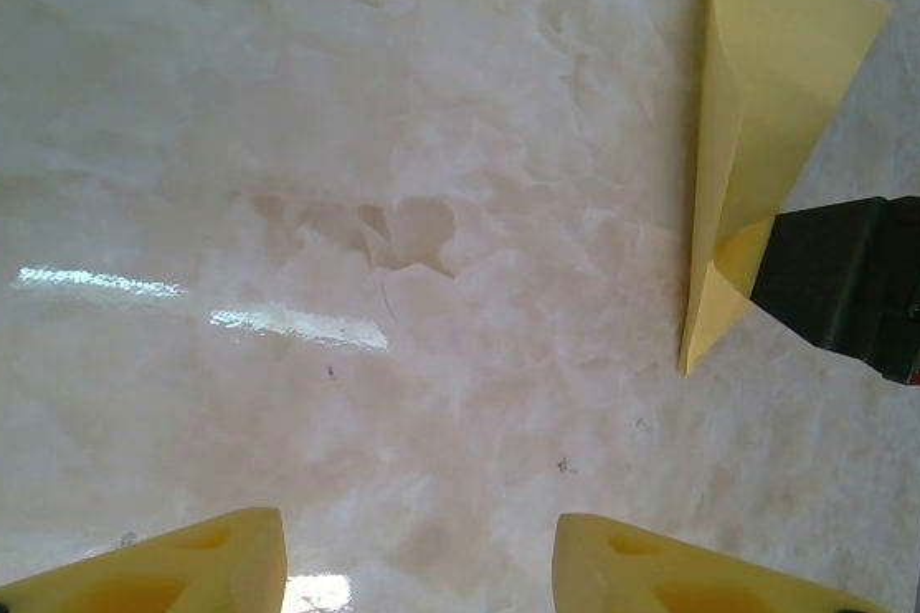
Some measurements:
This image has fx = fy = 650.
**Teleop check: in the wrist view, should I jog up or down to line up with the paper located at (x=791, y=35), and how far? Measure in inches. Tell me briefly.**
Moving 2.0 in up aligns it.

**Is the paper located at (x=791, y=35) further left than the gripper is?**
No.

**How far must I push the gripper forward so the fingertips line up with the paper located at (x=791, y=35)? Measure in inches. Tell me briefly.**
Estimated 11.1 in.

